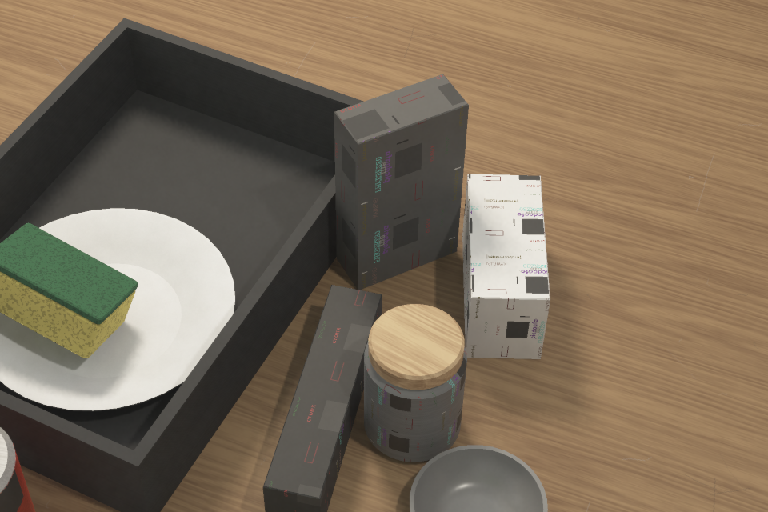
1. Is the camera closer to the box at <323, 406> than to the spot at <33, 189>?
Yes
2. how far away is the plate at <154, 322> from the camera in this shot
Roughly 1077 mm
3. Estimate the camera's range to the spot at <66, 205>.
Roughly 1163 mm
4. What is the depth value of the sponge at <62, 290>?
Roughly 1013 mm
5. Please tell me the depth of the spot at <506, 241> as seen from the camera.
Roughly 1050 mm
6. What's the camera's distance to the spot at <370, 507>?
Roughly 980 mm
